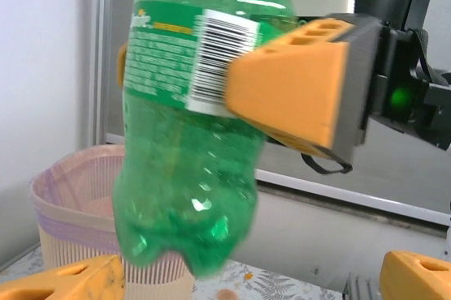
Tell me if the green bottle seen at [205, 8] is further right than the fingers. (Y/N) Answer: N
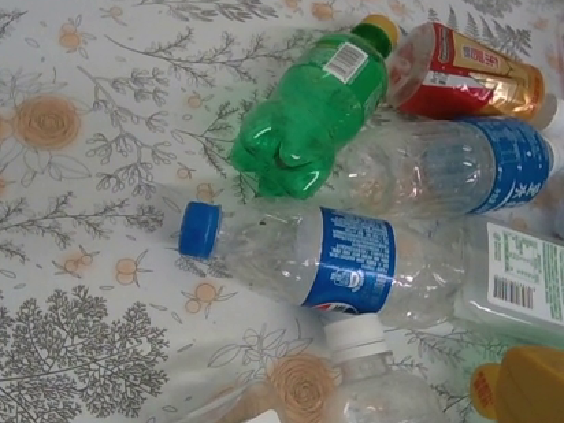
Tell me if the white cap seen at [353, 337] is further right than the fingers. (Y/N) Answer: Y
